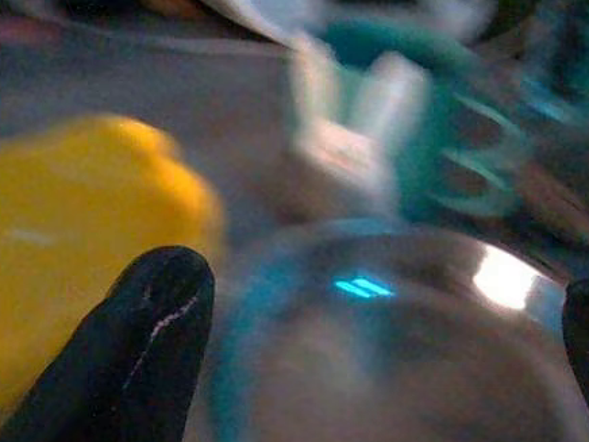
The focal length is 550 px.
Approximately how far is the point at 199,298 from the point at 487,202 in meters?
0.232

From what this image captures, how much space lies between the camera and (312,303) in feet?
0.700

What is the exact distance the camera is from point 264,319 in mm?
205

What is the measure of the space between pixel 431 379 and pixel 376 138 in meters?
0.128

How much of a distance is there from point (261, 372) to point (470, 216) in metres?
0.149

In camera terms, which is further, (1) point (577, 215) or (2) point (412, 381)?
(1) point (577, 215)

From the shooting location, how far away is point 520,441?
0.589 feet

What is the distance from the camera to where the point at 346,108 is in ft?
0.896

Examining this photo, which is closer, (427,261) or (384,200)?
(427,261)

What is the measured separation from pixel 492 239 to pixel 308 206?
0.095m

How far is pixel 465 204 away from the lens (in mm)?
286

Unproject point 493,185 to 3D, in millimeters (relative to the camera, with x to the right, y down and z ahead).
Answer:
(112, -20, 300)

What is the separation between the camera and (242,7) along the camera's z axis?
460 millimetres

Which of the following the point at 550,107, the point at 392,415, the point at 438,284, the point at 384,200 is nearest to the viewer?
the point at 392,415

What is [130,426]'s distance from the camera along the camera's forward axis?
0.068 metres

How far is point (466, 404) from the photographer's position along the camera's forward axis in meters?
0.191

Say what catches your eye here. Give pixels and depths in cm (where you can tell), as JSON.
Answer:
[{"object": "steel bowl", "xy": [407, 404], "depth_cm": 18.8}, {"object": "yellow bowl", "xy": [29, 248]}, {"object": "teal mug", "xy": [415, 118], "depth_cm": 26.8}]

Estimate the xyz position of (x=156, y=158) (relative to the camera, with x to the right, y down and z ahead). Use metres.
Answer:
(-0.055, -0.025, 0.232)
